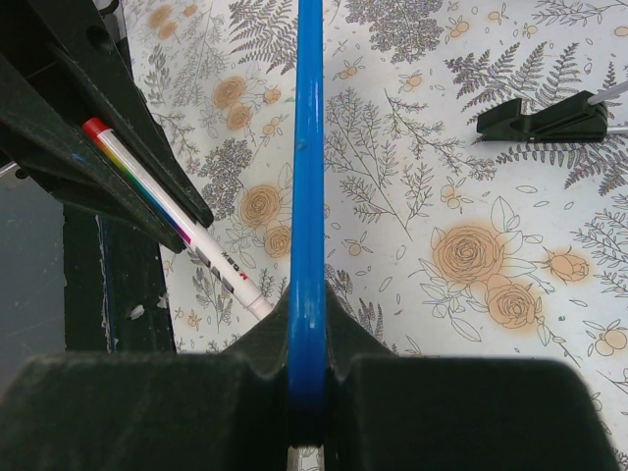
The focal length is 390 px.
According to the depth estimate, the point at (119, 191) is 146 mm from the camera.
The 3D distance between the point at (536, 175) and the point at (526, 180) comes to 7 mm.
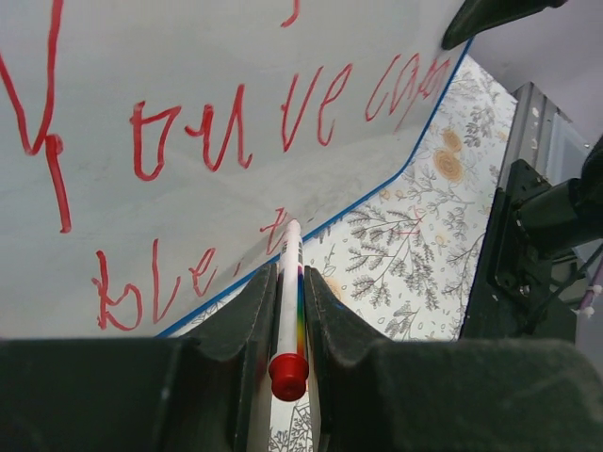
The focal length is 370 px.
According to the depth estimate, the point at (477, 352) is 33 mm from the camera.
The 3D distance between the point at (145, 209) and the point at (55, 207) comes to 30 mm.
